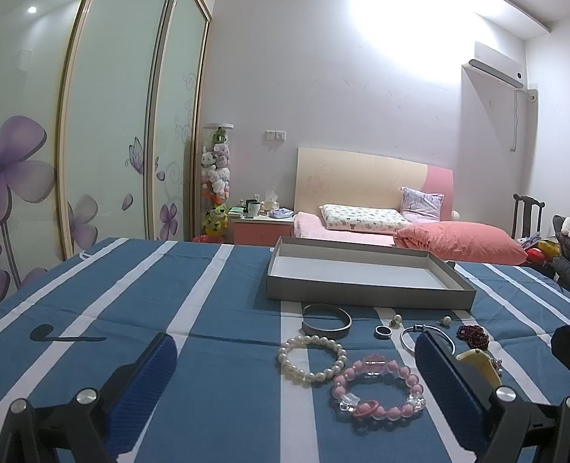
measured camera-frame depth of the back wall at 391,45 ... 2.1m
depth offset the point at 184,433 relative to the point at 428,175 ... -2.2m
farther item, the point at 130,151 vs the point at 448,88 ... the point at 448,88
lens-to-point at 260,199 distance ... 2.5m
